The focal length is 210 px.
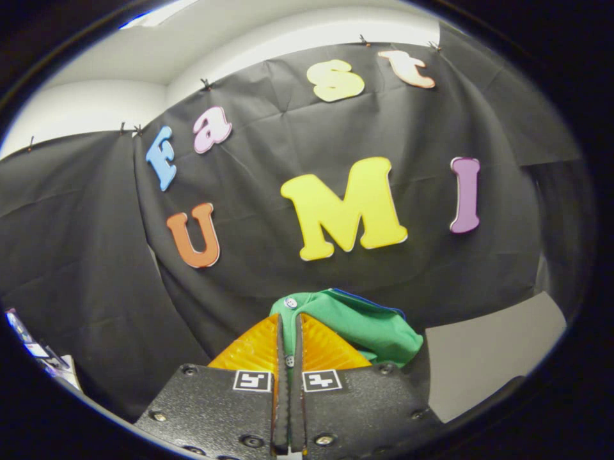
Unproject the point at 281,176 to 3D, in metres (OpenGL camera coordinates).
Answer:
(-0.085, 0.208, -0.666)

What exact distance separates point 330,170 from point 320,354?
24.23 inches

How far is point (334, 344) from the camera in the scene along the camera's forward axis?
0.313 feet

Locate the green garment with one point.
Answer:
(360, 322)

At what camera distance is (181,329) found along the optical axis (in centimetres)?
79.7

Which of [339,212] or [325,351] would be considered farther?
[339,212]

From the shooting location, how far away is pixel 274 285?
76.3 centimetres

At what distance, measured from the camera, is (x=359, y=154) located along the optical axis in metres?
0.60

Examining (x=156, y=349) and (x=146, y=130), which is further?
(x=146, y=130)

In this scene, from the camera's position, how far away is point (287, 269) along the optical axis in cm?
73.5

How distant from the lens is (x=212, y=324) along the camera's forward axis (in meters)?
0.89

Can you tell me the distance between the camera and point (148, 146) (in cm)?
79.8

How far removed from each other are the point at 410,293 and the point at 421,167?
1.674 feet

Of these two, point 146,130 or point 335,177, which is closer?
point 335,177

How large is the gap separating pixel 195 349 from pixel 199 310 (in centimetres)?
28.2

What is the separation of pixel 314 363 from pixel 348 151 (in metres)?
0.65

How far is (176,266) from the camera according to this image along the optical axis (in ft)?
2.70

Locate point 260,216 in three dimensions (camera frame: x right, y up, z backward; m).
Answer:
(-0.163, 0.056, -0.716)

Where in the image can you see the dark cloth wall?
(88,268)
